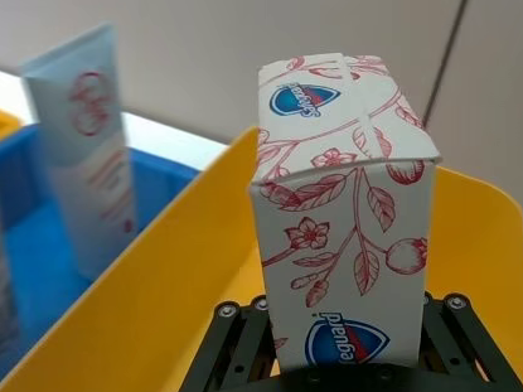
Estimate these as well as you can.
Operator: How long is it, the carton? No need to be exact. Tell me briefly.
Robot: Best guess, 8 cm.
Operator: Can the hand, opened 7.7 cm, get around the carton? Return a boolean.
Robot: True
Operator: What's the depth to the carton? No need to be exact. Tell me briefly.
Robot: Roughly 10 cm.
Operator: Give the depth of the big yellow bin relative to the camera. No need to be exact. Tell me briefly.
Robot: 26 cm.
